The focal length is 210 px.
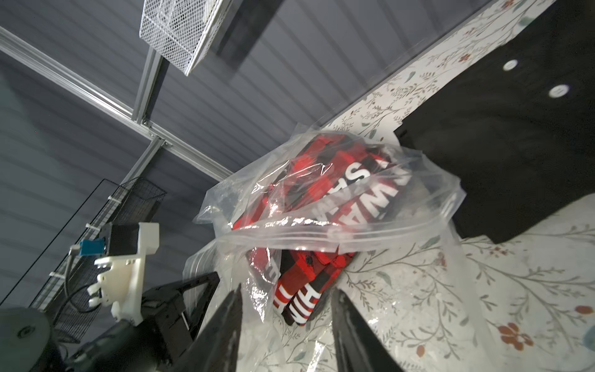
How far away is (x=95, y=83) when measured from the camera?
69.5 cm

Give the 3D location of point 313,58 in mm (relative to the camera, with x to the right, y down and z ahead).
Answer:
(62, -286, 515)

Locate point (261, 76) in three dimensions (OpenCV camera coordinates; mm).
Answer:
(-74, -272, 574)

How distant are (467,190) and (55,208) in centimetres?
90.9

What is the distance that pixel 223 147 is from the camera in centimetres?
81.5

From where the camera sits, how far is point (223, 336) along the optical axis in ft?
0.229

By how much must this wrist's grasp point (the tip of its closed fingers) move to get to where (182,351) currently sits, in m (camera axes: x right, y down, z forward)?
(-0.100, 0.097, 0.100)

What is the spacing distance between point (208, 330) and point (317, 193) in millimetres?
281

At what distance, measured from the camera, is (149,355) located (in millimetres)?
182

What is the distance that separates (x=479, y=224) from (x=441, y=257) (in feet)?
0.168

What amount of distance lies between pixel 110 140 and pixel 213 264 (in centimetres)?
71.2

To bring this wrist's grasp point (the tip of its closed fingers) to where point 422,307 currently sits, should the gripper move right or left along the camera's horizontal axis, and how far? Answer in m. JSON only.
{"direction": "right", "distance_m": 0.151}

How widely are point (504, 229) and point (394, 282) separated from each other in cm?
12.7

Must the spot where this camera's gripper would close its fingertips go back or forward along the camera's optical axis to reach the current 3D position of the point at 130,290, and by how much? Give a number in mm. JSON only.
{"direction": "forward", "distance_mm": 98}

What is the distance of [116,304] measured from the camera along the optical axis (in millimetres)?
193

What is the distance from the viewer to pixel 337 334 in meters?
0.085

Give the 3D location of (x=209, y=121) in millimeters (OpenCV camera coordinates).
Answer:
(-274, -199, 728)

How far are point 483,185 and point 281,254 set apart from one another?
267mm

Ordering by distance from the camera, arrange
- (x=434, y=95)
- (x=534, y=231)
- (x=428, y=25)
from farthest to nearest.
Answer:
(x=428, y=25)
(x=434, y=95)
(x=534, y=231)

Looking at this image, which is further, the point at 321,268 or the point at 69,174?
the point at 69,174

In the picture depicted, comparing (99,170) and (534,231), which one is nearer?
(534,231)

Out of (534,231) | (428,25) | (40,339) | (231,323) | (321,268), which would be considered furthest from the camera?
(428,25)

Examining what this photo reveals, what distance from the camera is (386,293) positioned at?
0.886 feet

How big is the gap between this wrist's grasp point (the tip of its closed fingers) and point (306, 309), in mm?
245

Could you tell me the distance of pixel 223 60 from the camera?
559 mm

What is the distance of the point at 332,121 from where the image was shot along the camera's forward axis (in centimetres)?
59.9

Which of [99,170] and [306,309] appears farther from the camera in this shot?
[99,170]
